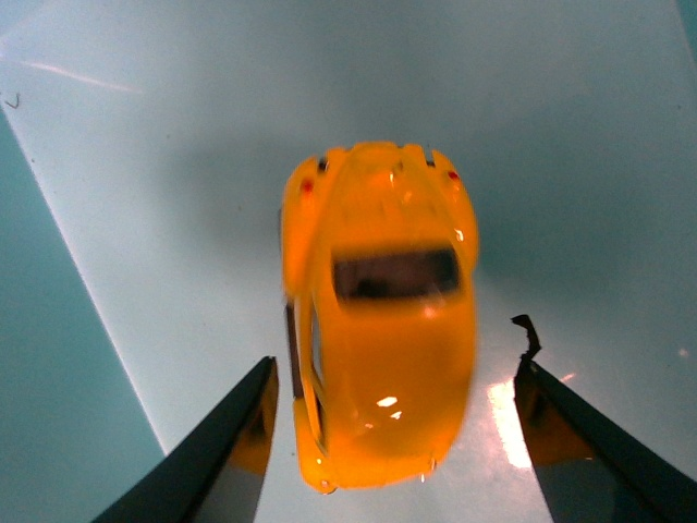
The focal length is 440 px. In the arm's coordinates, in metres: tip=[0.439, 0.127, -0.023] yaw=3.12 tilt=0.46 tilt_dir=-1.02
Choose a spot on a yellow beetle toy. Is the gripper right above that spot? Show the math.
Yellow beetle toy: pixel (381, 316)
Spot straight below the gripper: (386, 359)
Offset right in the image ~ 0.002 m
Offset up in the image ~ 0.015 m
Image right, in the arm's axes = (cos(yaw), sin(yaw)) = (cos(3.12), sin(3.12)) = (-1.000, 0.022)
Image up, in the arm's axes = (-sin(yaw), cos(yaw)) = (-0.022, -1.000)
Move = offset right * image right + offset up * image up = 0.002 * (-1.000, 0.022) + 0.015 * (-0.022, -1.000) = (-0.002, -0.015) m
Goal = tip + move = (0.439, 0.127) + (-0.002, -0.015) = (0.437, 0.112) m
Length of the move = sqrt((-0.002)**2 + (-0.015)**2) = 0.015 m
Lined up (within 0.02 m)? 0.015 < 0.02, so yes
